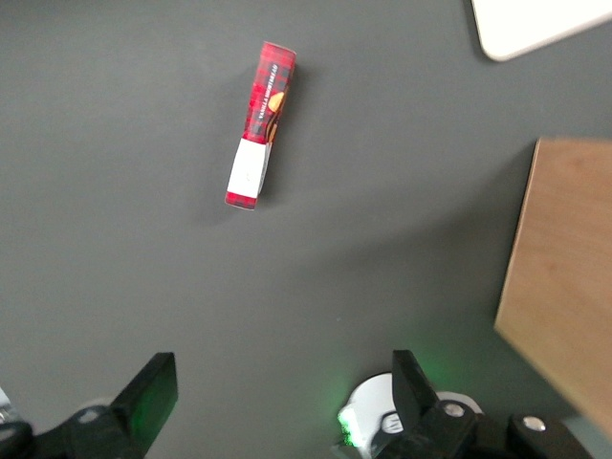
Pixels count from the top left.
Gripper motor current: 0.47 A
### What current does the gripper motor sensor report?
The gripper motor current is 0.47 A.

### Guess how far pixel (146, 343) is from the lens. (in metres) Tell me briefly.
0.672 metres or so.

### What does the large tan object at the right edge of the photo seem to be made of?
Wood or plywood

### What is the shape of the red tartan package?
Long, slim rectangular box

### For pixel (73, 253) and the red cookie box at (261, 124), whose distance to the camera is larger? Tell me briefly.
That's pixel (73, 253).

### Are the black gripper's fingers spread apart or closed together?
The gripper's fingers are spread apart.

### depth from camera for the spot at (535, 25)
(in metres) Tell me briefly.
Its depth is about 0.546 metres.

